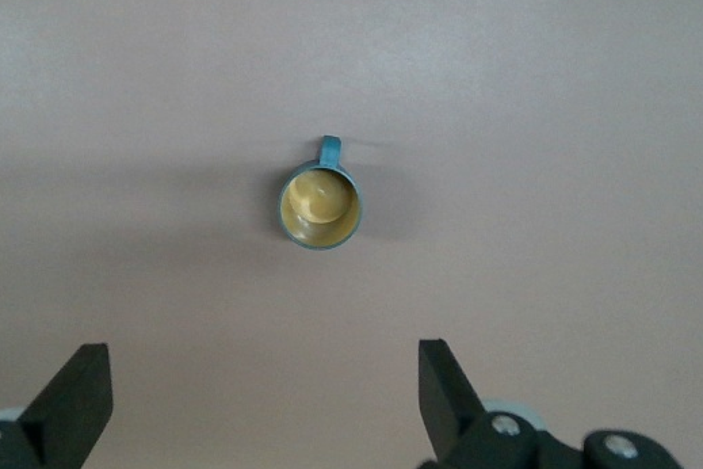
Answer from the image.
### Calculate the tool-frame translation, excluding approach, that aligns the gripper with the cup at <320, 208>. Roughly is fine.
36 millimeters right; 45 millimeters down

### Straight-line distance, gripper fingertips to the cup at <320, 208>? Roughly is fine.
roughly 427 millimeters

